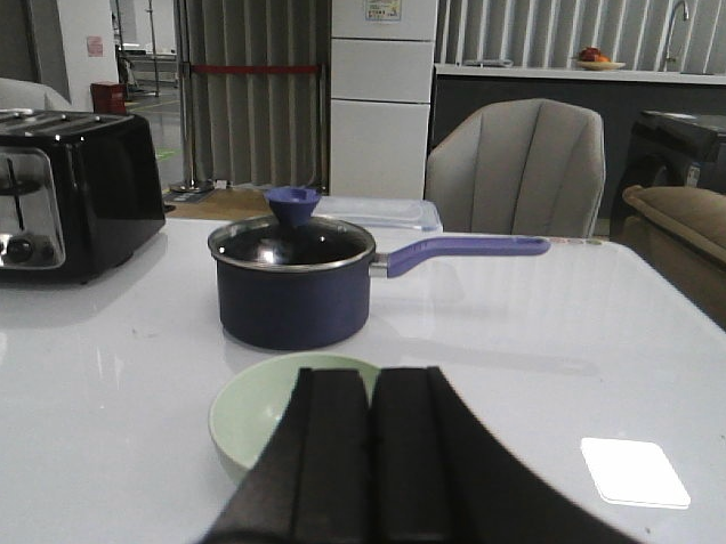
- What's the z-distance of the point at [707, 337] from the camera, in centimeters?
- approx. 62 centimeters
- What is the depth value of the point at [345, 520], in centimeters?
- approx. 7 centimeters
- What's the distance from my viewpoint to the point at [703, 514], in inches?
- approx. 15 inches
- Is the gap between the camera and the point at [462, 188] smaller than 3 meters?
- yes
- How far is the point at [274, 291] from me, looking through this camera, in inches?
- approx. 21 inches
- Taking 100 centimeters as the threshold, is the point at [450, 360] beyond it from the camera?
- no
